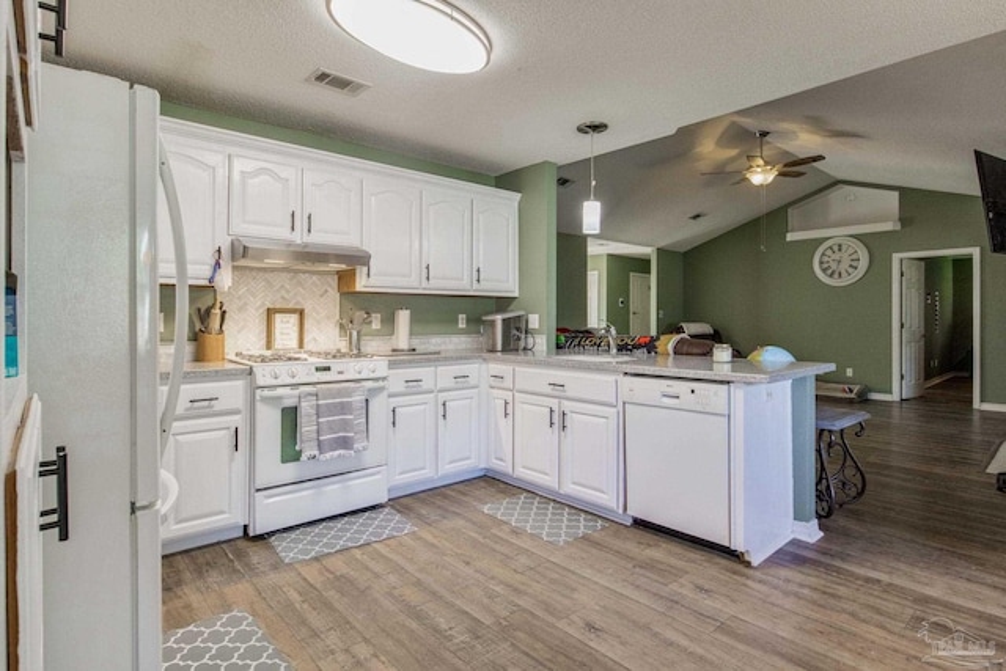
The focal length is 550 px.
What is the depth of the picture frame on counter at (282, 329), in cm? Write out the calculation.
Edge pixels: (285, 307), (285, 350)
Physical span ≈ 27.3 cm
Apparent span = 350 − 307 = 43 px
Distance from the camera = focal length × physical span ÷ apparent span = 550 × 27.3 ÷ 43 = 349.2 cm
